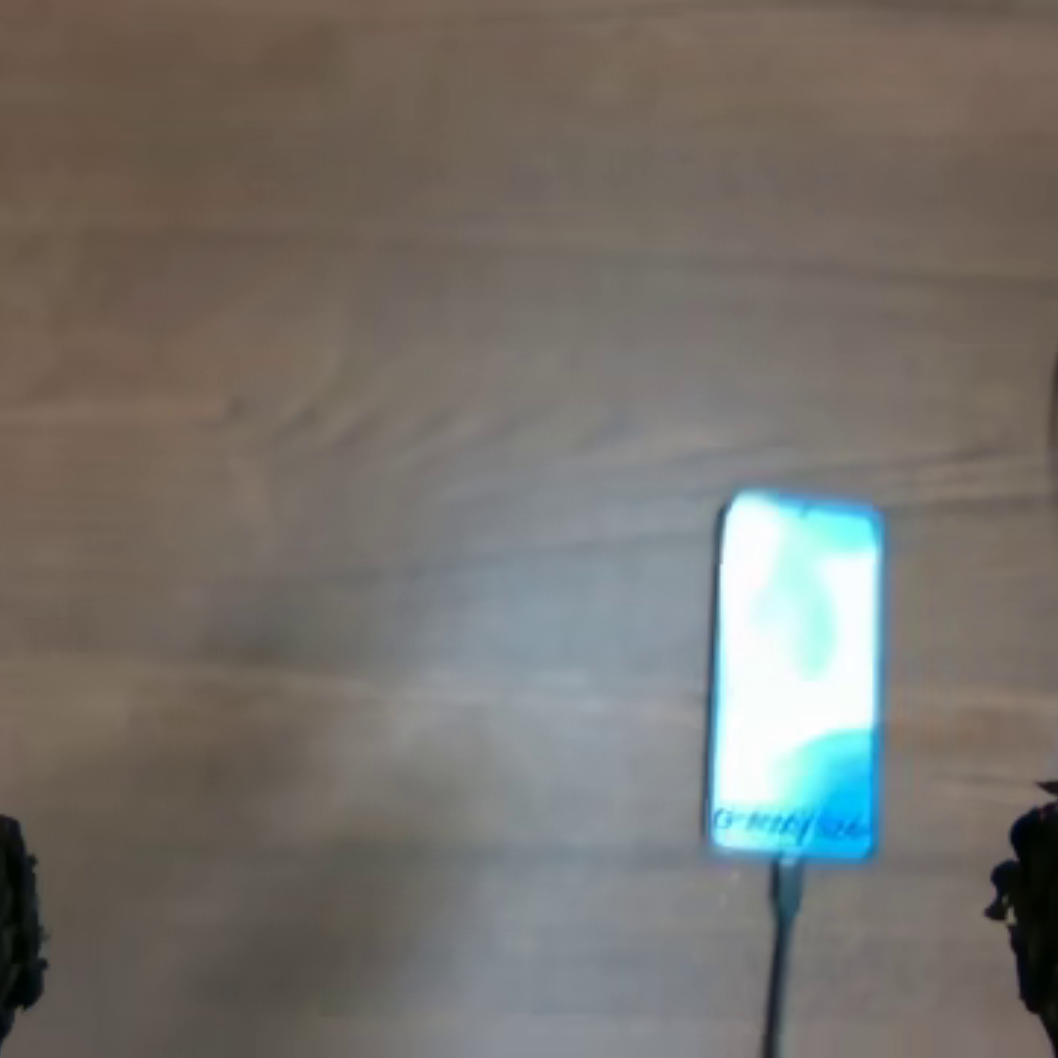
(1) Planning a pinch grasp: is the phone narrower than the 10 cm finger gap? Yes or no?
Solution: yes
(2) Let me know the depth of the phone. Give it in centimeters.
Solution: 42.0 cm
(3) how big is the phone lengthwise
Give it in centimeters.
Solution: 16.0 cm
